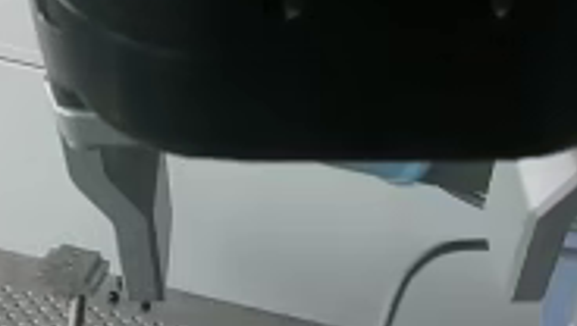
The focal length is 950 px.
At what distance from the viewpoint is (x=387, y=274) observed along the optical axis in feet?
4.385

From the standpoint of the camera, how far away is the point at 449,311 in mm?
1327

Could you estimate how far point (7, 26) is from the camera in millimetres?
1325

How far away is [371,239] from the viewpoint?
132.4 centimetres

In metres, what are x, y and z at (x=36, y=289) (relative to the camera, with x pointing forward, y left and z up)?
(0.842, 0.226, -0.114)

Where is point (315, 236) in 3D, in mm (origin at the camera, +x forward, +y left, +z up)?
(1338, -38, -104)

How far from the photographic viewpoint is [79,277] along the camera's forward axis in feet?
2.217

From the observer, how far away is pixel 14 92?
4.319 ft

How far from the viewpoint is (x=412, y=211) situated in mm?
1295

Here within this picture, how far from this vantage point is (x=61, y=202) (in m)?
1.372

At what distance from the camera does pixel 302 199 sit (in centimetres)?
131.5

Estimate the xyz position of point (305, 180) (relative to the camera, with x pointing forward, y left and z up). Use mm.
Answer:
(1300, -23, -24)
